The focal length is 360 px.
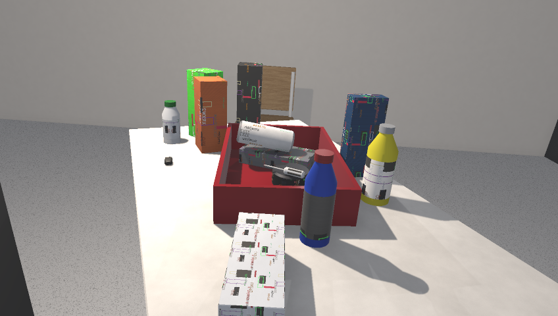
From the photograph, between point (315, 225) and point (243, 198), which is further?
point (243, 198)

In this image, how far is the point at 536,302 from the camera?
499mm

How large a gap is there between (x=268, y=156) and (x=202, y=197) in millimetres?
205

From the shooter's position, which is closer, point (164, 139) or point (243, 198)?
point (243, 198)

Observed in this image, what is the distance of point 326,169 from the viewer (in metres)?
0.545

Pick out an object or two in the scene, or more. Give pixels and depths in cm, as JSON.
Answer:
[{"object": "bottle", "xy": [318, 201], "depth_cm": 55.4}, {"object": "box", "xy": [210, 112], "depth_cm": 90.9}]

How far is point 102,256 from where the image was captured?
1.850 meters

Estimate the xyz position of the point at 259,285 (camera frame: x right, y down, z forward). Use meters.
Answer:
(-0.022, 0.144, 0.402)

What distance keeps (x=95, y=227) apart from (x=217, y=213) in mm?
1780

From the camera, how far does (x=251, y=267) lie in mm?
429

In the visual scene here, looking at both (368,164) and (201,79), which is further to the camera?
(201,79)

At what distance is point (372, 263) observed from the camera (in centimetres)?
55.7

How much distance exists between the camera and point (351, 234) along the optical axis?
630 millimetres

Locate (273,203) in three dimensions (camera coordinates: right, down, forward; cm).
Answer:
(-1.0, 7.9, 62.5)

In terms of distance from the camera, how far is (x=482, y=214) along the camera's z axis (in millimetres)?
2513

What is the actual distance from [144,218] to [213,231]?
0.132m

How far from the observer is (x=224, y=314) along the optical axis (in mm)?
377

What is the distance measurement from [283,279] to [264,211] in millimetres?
224
